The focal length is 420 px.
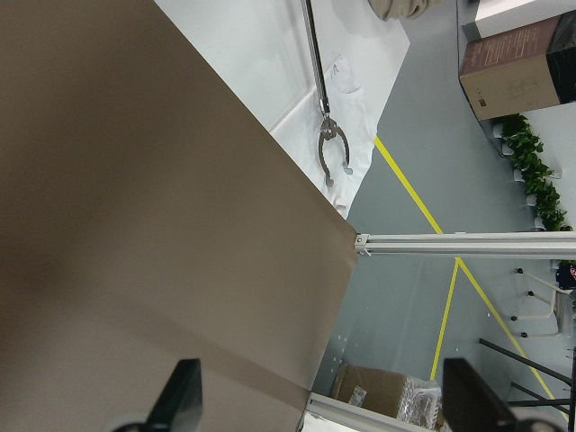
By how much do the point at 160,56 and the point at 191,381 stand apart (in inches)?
16.46

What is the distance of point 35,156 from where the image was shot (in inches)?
14.91

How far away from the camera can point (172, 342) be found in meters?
0.472

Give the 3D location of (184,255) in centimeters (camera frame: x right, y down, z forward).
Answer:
(-12.2, 4.8, 48.6)

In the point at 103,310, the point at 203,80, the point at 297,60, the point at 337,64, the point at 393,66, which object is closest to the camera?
the point at 103,310

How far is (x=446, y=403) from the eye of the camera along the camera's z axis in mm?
134

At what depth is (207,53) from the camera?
0.642 metres

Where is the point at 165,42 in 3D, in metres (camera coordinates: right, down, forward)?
(-0.138, -0.192, 0.464)

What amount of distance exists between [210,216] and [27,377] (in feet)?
0.803

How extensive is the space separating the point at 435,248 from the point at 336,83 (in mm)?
451

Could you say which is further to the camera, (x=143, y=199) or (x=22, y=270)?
(x=143, y=199)

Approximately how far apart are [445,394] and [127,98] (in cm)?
41.3

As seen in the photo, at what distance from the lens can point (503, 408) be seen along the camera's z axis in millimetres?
107

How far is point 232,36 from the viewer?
0.684 metres

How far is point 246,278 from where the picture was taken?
0.562m

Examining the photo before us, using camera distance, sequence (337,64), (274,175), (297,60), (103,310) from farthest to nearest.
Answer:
(337,64) → (297,60) → (274,175) → (103,310)

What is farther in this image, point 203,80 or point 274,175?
point 274,175

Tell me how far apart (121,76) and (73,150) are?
94mm

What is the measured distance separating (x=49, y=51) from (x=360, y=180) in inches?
29.13

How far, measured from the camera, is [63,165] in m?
0.396

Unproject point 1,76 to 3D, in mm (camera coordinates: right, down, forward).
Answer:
(-247, -119, 356)

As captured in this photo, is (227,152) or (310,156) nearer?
(227,152)

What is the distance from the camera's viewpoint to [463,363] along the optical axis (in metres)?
0.131
